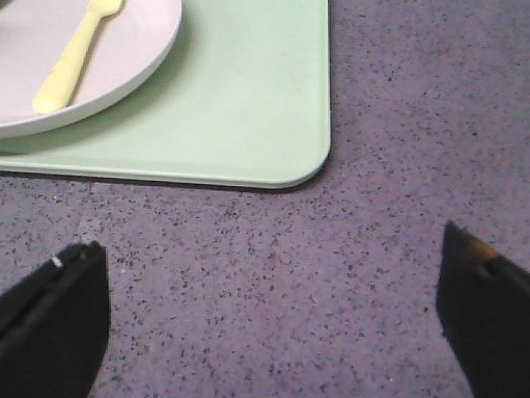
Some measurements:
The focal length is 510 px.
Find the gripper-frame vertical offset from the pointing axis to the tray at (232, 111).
Down by 3.3 centimeters.
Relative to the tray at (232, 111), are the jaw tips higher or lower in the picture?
Lower.
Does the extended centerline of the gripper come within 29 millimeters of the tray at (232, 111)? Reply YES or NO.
NO.
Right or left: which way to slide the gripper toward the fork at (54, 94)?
Left.
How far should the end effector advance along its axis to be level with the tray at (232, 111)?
Around 22.7 centimeters.
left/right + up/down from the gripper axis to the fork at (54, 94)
Left by 14.3 centimeters, down by 2.3 centimeters.
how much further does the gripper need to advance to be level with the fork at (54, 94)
Around 23.3 centimeters.
